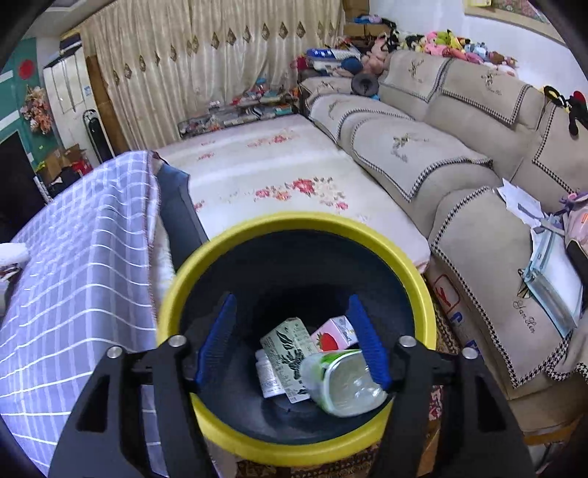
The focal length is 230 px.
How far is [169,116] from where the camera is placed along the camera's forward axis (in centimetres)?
203.7

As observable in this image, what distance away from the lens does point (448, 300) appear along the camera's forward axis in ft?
2.292

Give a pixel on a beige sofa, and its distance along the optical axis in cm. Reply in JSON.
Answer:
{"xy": [459, 177], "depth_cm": 65.0}

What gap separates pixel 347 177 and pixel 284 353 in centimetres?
103.7

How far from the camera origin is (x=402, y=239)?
2.681ft

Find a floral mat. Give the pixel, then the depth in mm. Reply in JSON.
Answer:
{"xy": [275, 172], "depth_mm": 1256}

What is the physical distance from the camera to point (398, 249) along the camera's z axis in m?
0.198

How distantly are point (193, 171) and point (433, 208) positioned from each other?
142.5 centimetres

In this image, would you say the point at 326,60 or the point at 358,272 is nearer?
the point at 358,272

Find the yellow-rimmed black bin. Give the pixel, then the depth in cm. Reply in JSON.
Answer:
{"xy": [294, 228], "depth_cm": 24.3}

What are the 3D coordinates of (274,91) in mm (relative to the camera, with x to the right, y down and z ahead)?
(-187, -1627, 2082)

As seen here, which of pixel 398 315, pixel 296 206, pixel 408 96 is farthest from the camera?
pixel 408 96

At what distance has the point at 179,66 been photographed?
1686mm

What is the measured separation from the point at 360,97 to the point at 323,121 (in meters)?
0.356

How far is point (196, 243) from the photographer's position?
48.7 cm

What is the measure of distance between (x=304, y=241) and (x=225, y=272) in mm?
94

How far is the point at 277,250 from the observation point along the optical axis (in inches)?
10.09

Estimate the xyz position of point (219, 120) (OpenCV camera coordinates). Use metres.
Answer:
(-0.751, -1.244, 2.019)

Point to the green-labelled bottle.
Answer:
[342, 381]

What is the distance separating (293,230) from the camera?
0.245 meters

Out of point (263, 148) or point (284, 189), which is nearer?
point (284, 189)
